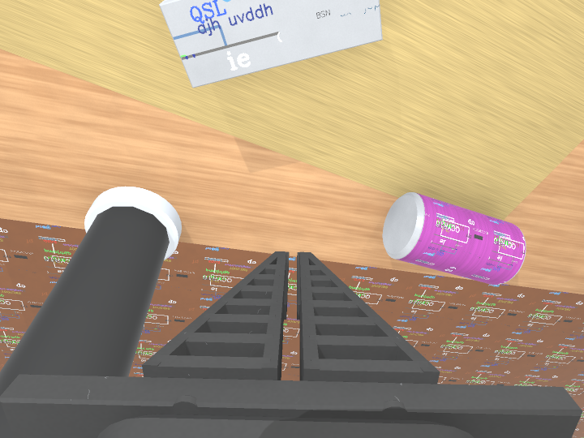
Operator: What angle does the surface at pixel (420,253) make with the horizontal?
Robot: Around 5°
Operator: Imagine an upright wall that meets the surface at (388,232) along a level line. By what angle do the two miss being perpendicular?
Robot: Around 90°
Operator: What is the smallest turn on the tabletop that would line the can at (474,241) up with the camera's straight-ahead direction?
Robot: Around 67°
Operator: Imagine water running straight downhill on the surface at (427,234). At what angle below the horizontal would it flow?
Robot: Around 30°
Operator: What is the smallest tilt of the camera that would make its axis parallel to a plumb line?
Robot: Around 39°
